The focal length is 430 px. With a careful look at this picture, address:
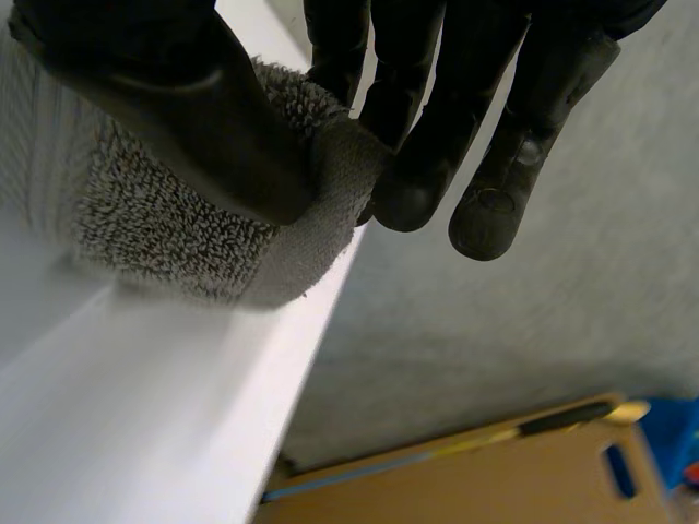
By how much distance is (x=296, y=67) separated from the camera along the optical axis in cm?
58.8

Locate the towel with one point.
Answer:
(164, 218)

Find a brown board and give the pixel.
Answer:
(492, 481)

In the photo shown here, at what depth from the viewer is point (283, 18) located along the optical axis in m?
0.589
